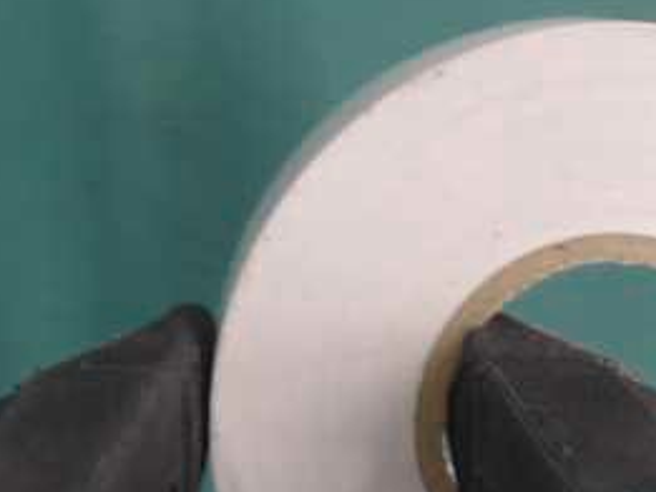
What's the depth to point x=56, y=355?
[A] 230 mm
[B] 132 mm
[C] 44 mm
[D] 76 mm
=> A
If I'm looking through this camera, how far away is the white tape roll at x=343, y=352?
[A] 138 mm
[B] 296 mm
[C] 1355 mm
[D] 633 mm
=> A
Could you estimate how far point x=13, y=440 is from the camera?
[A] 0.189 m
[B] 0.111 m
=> B
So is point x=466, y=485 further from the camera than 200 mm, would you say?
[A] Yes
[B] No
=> B
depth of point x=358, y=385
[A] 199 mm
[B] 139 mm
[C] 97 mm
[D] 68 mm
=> B
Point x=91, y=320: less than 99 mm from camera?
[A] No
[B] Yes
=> A
